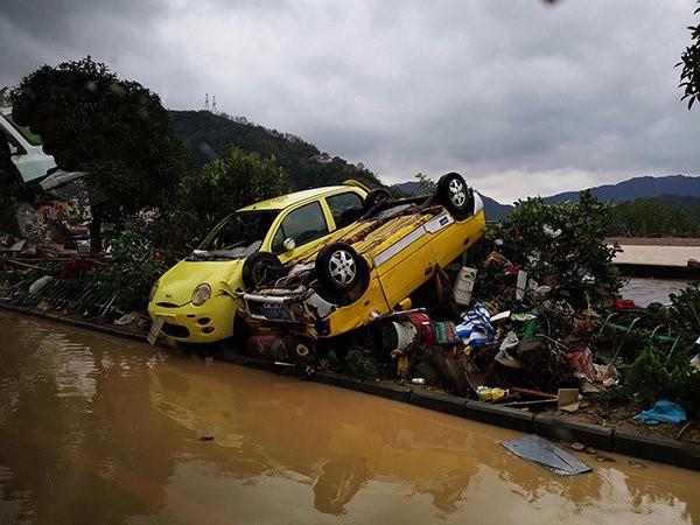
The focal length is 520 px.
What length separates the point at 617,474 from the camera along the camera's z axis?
3.80 metres

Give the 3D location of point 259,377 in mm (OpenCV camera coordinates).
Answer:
(-1141, 1450, 6523)

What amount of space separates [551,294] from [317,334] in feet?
10.6

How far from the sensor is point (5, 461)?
3.86 metres

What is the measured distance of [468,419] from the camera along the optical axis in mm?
4984

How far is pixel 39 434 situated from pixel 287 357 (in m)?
2.74

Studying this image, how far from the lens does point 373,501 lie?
3373 mm

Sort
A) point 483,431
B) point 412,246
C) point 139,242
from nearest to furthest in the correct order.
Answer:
1. point 483,431
2. point 412,246
3. point 139,242

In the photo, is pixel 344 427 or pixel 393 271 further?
pixel 393 271

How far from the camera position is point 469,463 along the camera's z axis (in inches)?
157

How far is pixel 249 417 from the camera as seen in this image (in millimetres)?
5023

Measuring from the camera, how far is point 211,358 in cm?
738

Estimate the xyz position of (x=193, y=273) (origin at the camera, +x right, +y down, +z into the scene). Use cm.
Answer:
(-223, 16, 735)

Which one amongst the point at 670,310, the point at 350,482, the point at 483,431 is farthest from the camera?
the point at 670,310

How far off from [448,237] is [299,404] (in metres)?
3.35

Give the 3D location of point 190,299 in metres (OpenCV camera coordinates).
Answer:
(-2.13, 0.49, 6.91)

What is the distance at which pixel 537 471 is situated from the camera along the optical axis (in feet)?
12.6

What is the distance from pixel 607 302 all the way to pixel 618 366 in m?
1.51

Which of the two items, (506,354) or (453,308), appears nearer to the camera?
(506,354)

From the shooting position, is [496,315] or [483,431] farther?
[496,315]

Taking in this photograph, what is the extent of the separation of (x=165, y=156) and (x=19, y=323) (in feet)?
38.2

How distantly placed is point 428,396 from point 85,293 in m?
8.48

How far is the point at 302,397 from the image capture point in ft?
18.6
